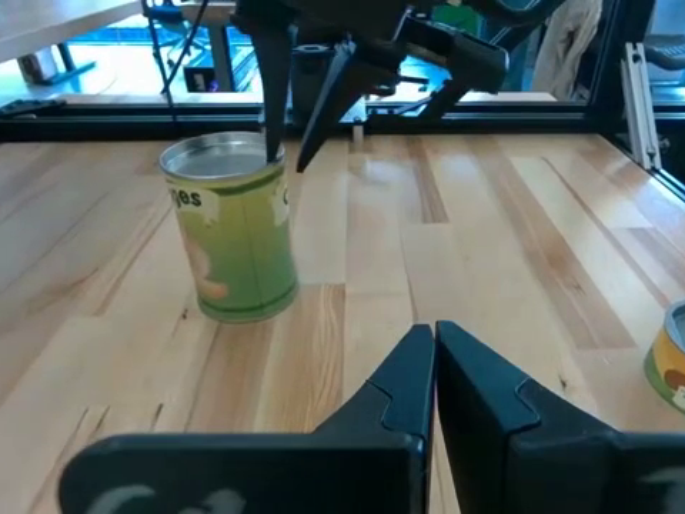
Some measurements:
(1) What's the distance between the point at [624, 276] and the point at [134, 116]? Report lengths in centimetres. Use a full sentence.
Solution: From the point at [624, 276] to the point at [134, 116] it is 56.0 cm.
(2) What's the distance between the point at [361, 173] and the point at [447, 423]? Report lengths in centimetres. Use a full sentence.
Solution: From the point at [361, 173] to the point at [447, 423] it is 40.3 cm.
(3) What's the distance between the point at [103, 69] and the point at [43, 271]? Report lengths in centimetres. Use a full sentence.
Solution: From the point at [103, 69] to the point at [43, 271] it is 364.3 cm.
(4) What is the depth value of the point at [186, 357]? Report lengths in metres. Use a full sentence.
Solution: The z-distance from the camera to the point at [186, 357] is 0.273 m.
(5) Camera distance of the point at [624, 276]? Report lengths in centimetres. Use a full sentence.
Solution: Relative to the camera, the point at [624, 276] sits at a depth of 31.6 cm.
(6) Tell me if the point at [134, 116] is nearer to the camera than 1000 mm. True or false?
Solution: true
